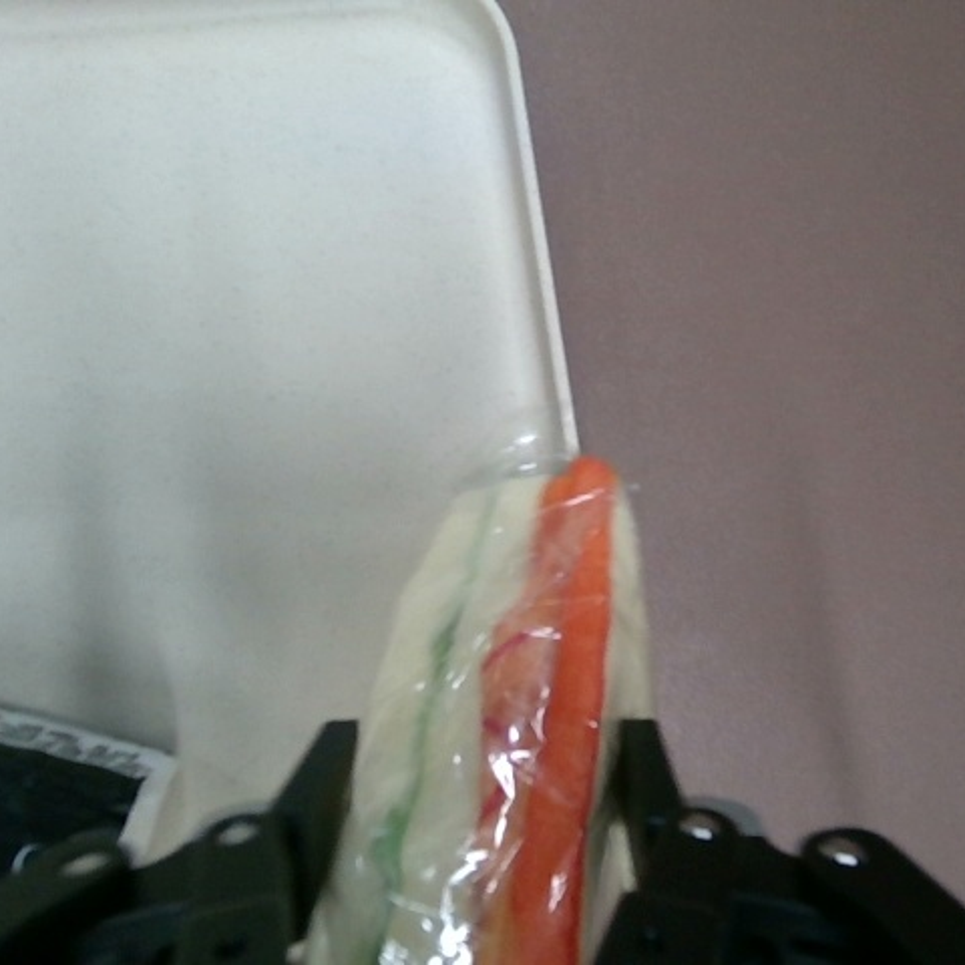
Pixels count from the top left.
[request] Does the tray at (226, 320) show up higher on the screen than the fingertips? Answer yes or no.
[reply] yes
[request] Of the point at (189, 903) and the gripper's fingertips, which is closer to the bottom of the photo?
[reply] the point at (189, 903)
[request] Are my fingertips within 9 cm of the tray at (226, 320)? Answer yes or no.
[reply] no
